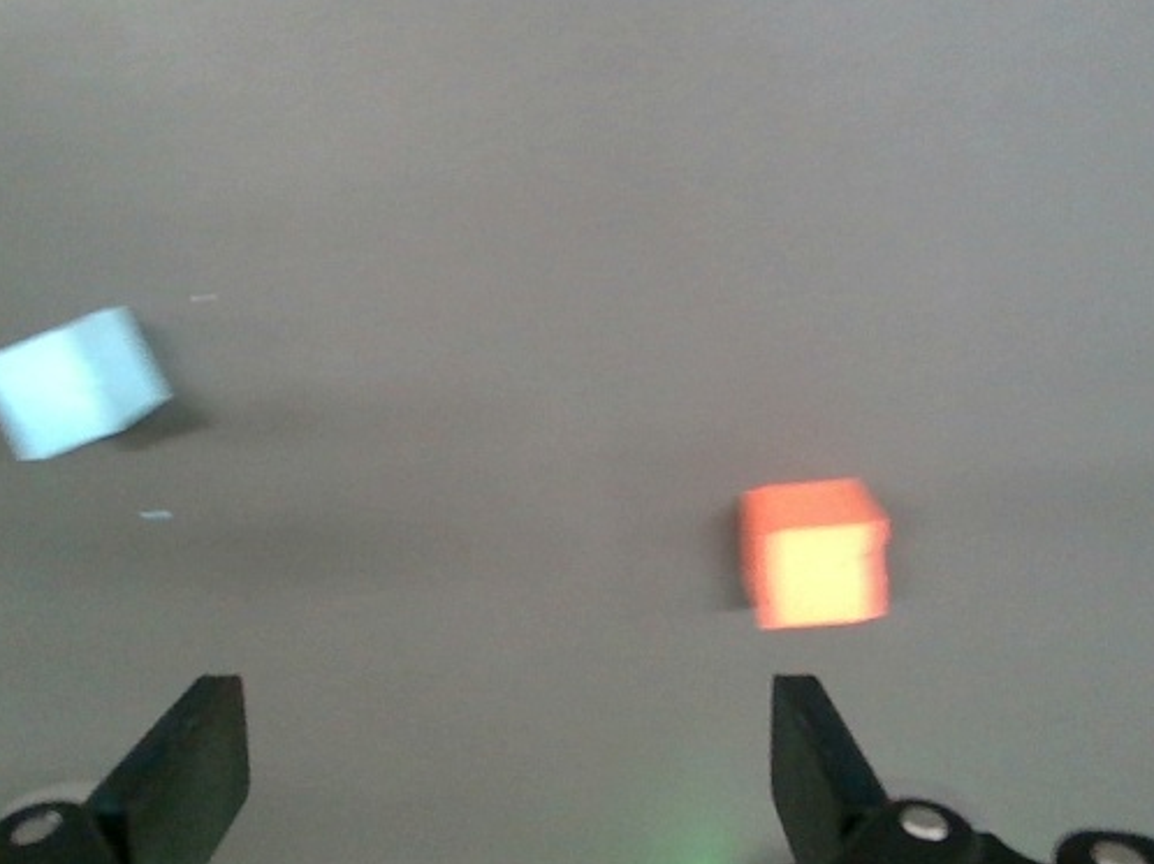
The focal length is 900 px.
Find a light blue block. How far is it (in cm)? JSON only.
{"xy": [72, 385], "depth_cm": 49.2}
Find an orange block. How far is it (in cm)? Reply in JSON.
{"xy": [814, 538], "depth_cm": 50.5}
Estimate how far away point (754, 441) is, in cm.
55.1
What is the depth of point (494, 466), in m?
0.562
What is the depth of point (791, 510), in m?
0.528
